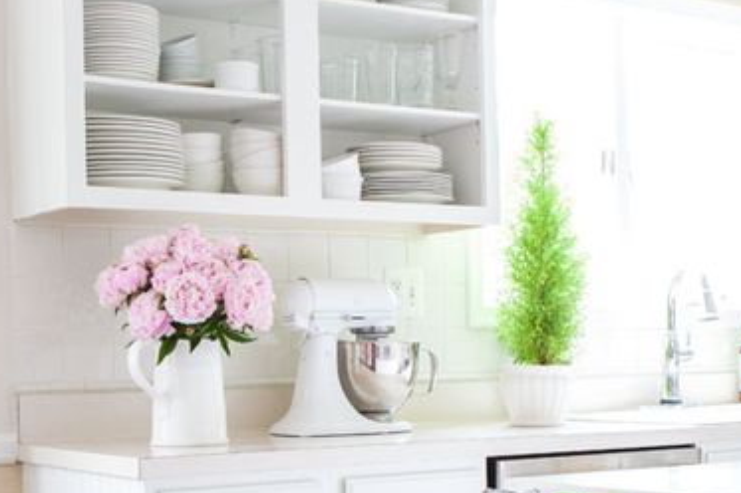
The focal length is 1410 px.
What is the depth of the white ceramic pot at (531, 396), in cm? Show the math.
Opposite edges: (499, 392), (570, 392)
Physical size: about 18.0 cm
Size in the image = 570 - 499 = 71 px
Depth = focal length * physical size / size in the image = 1410 * 18.0 / 71 = 357.5 cm
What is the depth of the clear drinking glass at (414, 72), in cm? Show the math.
Opposite edges: (412, 45), (413, 107)
Physical size: about 15.4 cm
Size in the image = sqrt((413 - 412)^2 + (107 - 45)^2) = 62 px
Depth = focal length * physical size / size in the image = 1410 * 15.4 / 62 = 350.2 cm
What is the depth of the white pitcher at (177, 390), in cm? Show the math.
Opposite edges: (179, 344), (179, 451)
Physical size: about 21.9 cm
Size in the image = 451 - 344 = 107 px
Depth = focal length * physical size / size in the image = 1410 * 21.9 / 107 = 288.6 cm
